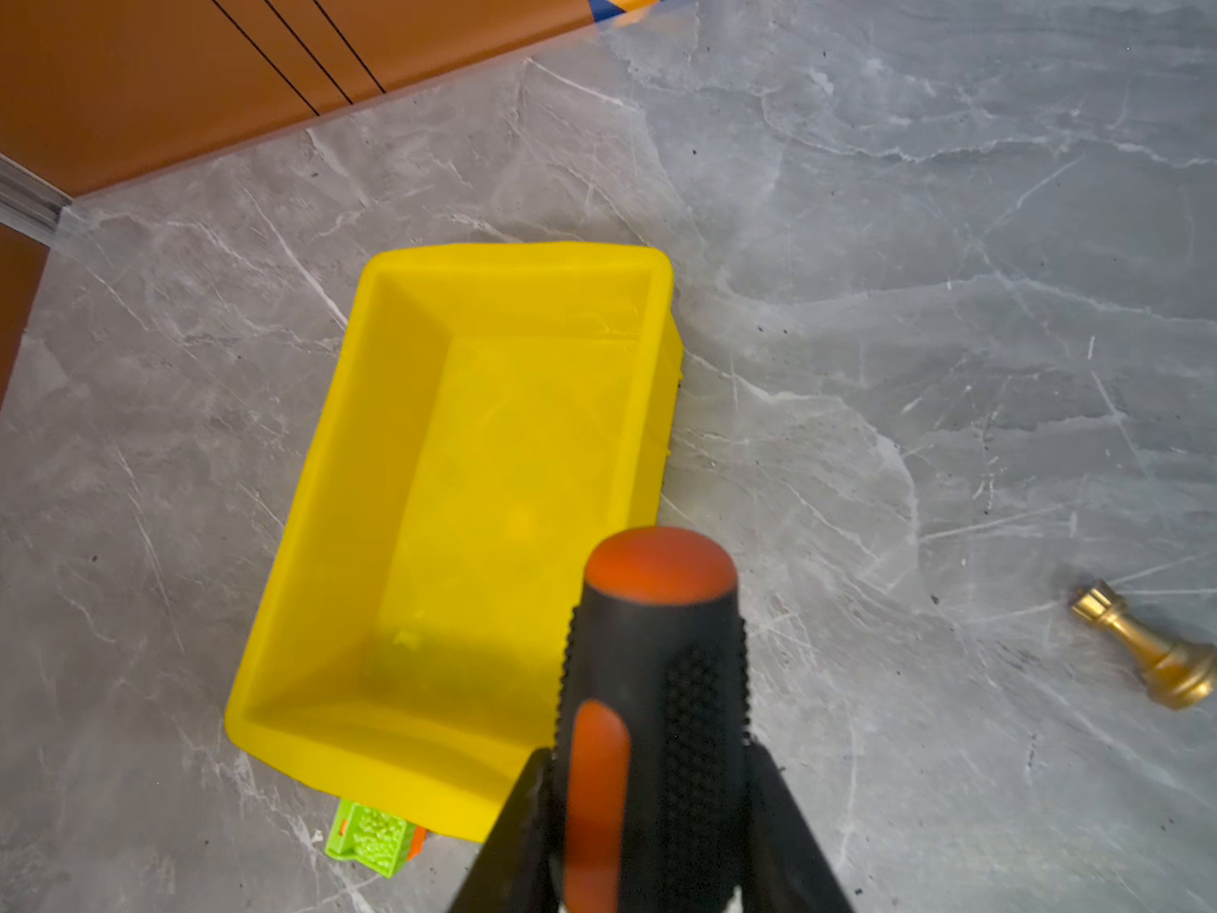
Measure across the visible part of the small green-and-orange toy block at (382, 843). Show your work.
Actual span ≈ 4.4 cm
Edges: (332, 825), (415, 855)
Apparent span = √((415 - 332)² + (855 - 825)²) = 88 px
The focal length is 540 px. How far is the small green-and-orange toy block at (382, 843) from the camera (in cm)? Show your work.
Distance = focal length × actual span / apparent span = 540 × 4.4 / 88 = 27.0 cm
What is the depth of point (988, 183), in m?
0.297
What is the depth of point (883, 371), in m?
0.286
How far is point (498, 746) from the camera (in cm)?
26.3
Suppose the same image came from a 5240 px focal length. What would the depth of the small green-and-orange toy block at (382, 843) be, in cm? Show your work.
Distance = focal length × actual span / apparent span = 5240 × 4.4 / 88 = 262.0 cm
